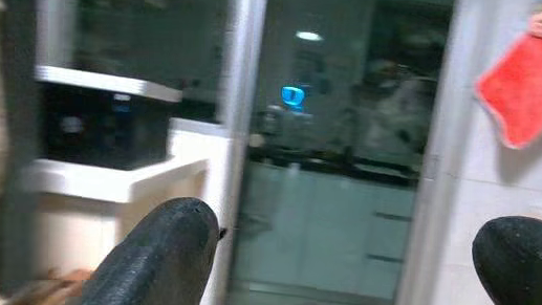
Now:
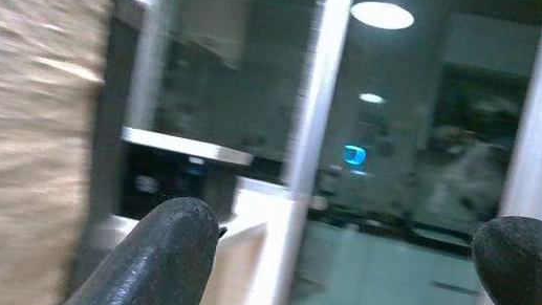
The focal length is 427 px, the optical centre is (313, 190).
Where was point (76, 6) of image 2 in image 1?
out of view
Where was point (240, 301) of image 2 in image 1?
hidden
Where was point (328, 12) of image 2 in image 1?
out of view
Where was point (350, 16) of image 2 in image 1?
out of view
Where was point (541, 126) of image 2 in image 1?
[464, 54]
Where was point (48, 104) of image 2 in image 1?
out of view
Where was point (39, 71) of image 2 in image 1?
out of view
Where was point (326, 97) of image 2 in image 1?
[257, 33]
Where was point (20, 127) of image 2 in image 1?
out of view
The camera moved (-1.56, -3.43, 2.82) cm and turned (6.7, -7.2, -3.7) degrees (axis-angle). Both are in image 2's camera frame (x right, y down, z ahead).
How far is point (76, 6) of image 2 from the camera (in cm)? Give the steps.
In image 1: out of view, so can't triangulate
Depth ≈ 39.8 cm
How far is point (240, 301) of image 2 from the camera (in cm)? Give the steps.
In image 1: hidden, so can't triangulate
Depth ≈ 108.1 cm
